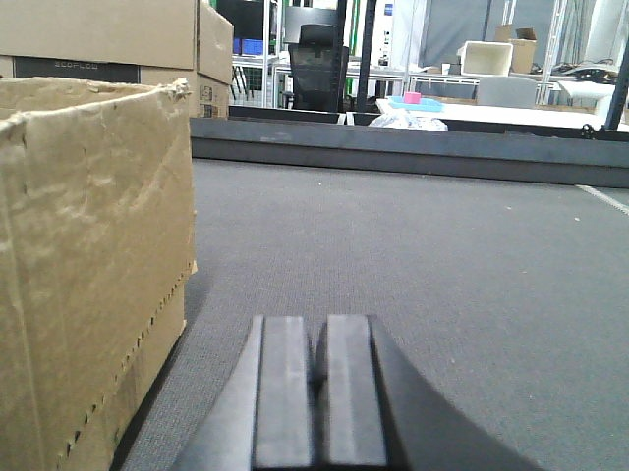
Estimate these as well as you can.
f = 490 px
far object the plain tan box near [89, 255] vs pixel [268, 134]: Pixel [268, 134].
the plain tan box near [89, 255] to pixel [71, 90] straight line: 21.6 cm.
pixel [378, 214] camera distance: 71.6 cm.
point-to-point distance pixel [268, 134]–pixel [35, 205]: 86.1 cm.
pixel [421, 287] / pixel [235, 372] distance: 43.9 cm.
pixel [413, 174] farther than pixel [71, 90] by: 61.3 cm.
